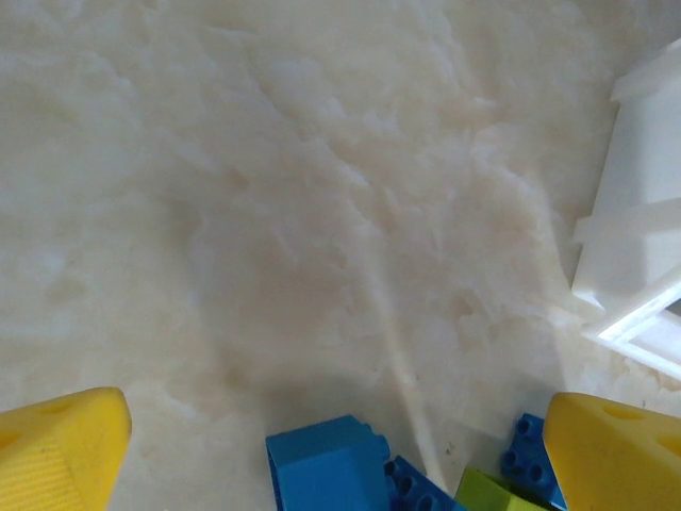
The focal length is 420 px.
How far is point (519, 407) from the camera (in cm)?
20.8
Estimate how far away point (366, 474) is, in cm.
15.2
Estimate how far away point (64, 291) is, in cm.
15.8
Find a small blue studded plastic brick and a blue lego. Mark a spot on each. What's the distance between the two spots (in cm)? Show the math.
Small blue studded plastic brick: at (412, 492), depth ≈ 15.5 cm
Blue lego: at (325, 463), depth ≈ 14.8 cm
Gap across the image ≈ 3.6 cm
Depth gap = 15.5 − 14.8 = 0.7 cm
Distance = √(gap across the image² + depth gap²) = √(3.6² + 0.7²) = 3.7 cm
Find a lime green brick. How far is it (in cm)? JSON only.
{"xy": [481, 492], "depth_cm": 18.1}
